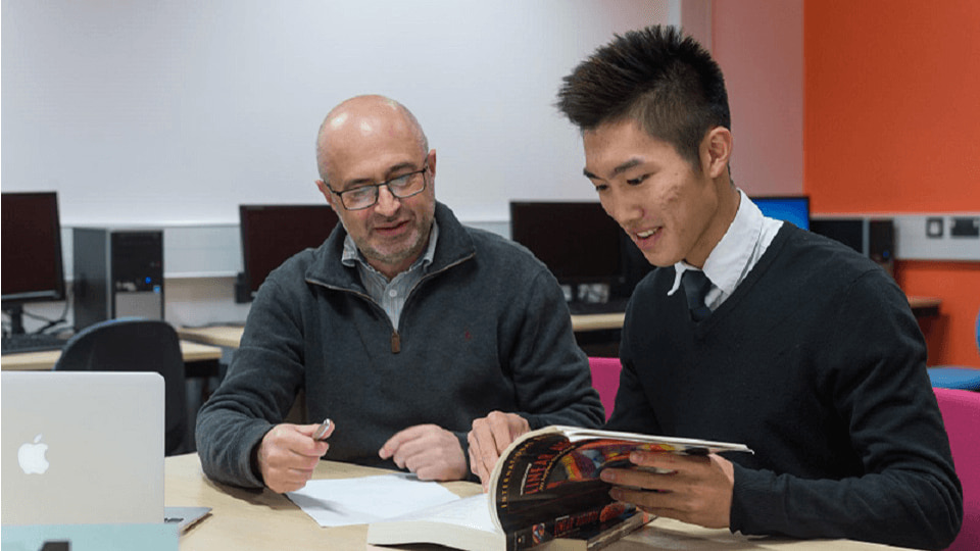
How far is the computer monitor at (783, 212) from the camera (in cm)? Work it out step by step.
Edges: (750, 199), (809, 199)
True size ≈ 28.6 cm
Size in pixels = 809 − 750 = 59 px
Focal length ≈ 1070 px
Depth = focal length × true size ÷ size in pixels = 1070 × 28.6 ÷ 59 = 518.7 cm
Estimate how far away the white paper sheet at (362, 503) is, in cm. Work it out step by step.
Edges: (299, 508), (459, 496)
True size ≈ 22.8 cm
Size in pixels = √((459 − 299)² + (508 − 496)²) = 160 px
Depth = focal length × true size ÷ size in pixels = 1070 × 22.8 ÷ 160 = 152.5 cm
